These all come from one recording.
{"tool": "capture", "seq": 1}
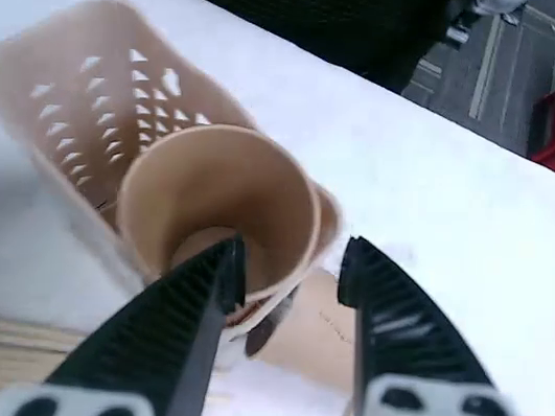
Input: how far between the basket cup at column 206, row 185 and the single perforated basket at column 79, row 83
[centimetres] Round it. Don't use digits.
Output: eight centimetres
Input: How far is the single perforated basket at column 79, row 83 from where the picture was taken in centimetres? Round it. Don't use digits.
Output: twenty-three centimetres
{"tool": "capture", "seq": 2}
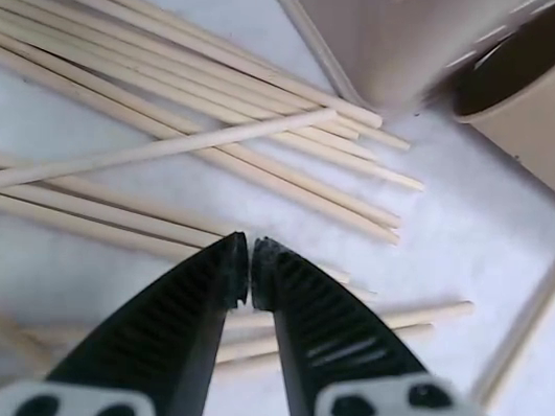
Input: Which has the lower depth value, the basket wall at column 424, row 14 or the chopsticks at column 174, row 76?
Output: the basket wall
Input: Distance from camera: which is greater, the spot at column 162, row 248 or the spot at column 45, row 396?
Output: the spot at column 162, row 248
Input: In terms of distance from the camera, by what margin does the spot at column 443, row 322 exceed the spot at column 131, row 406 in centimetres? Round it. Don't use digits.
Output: twelve centimetres
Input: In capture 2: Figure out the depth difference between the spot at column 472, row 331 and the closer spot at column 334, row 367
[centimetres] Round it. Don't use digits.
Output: ten centimetres
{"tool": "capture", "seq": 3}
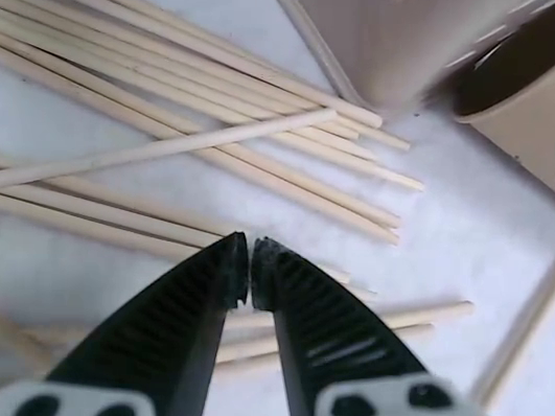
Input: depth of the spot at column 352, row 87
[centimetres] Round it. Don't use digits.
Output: twenty centimetres
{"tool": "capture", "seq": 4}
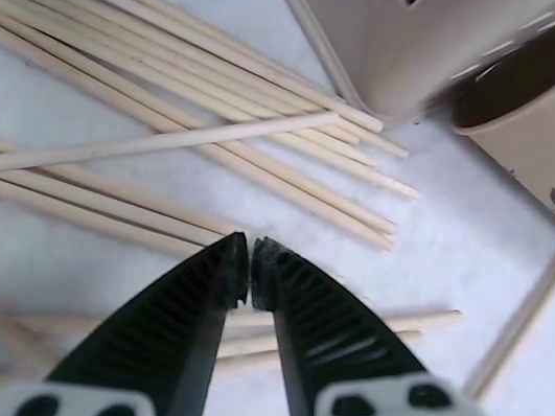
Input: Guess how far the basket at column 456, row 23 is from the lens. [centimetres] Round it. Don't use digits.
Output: fourteen centimetres
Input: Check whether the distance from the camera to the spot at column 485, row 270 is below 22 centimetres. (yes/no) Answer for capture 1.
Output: no
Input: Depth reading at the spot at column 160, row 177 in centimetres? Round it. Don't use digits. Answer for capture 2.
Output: eighteen centimetres
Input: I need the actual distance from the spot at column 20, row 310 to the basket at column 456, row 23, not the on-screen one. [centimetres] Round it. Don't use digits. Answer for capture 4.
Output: sixteen centimetres
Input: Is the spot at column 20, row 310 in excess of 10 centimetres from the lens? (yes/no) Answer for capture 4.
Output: yes
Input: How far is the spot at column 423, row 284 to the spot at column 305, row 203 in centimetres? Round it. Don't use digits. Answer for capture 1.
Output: twenty-one centimetres
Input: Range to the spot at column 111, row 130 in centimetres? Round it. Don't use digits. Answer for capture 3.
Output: eighteen centimetres
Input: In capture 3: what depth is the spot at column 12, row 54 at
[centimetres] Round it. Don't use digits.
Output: seventeen centimetres
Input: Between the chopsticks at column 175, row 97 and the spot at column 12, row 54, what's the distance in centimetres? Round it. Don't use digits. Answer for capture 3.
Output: six centimetres
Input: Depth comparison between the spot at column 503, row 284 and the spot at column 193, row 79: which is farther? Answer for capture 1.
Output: the spot at column 503, row 284
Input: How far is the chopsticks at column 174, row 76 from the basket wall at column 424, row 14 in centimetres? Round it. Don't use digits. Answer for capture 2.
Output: ten centimetres
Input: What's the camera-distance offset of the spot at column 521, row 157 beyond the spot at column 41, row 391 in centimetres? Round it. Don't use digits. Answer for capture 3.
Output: eleven centimetres
